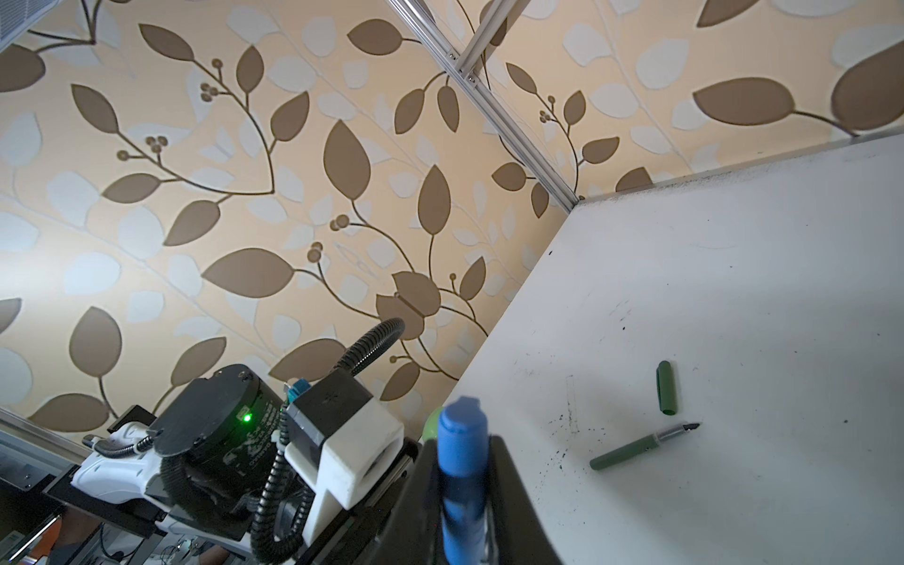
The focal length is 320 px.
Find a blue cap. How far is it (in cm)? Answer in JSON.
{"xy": [463, 438], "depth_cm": 7.8}
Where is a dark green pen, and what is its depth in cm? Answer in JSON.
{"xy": [651, 442], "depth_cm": 33.2}
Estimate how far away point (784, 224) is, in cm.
37.6
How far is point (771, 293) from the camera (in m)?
0.340
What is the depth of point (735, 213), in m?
0.437
